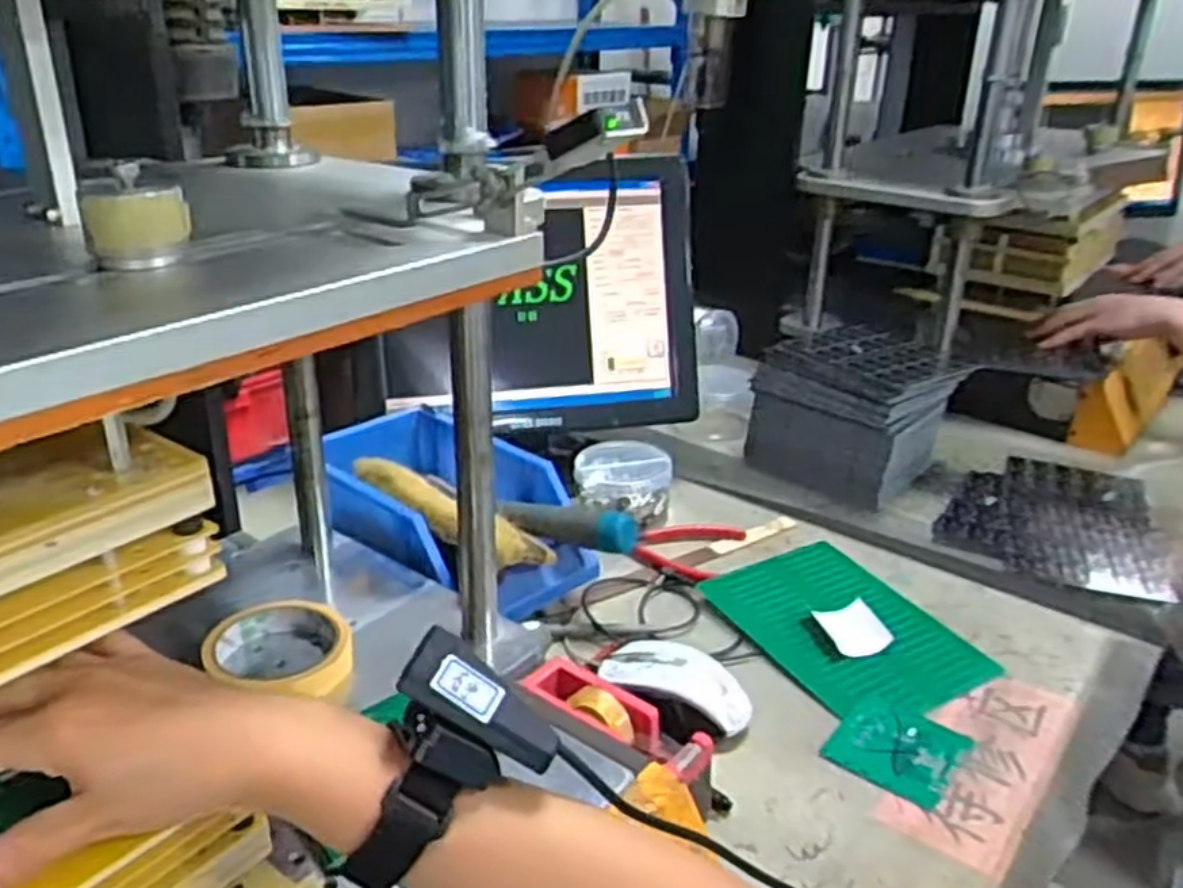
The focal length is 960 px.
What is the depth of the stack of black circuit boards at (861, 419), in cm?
107.7
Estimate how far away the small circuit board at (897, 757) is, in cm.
68.4
